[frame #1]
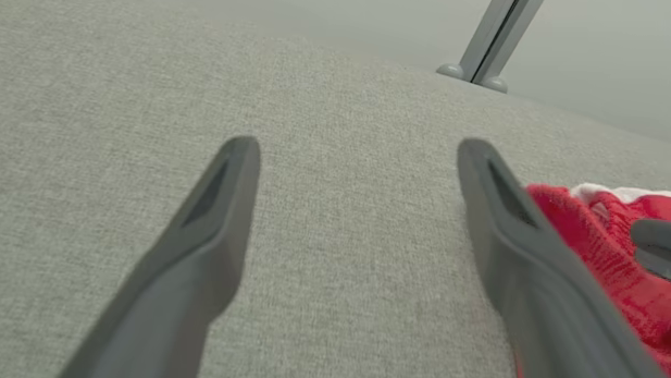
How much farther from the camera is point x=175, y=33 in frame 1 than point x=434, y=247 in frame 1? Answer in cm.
9.1

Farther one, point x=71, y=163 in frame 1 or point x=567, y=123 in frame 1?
point x=567, y=123 in frame 1

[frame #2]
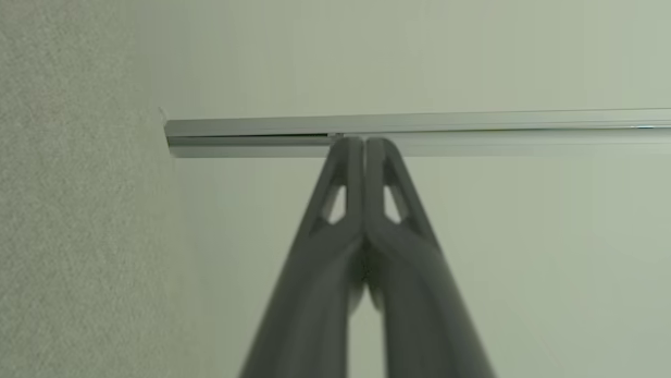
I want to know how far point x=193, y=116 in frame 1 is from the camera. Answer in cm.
28.4

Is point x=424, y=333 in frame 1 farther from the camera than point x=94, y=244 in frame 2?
no

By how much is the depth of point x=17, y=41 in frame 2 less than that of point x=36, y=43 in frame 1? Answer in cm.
6.4

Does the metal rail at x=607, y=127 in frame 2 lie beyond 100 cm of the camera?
no

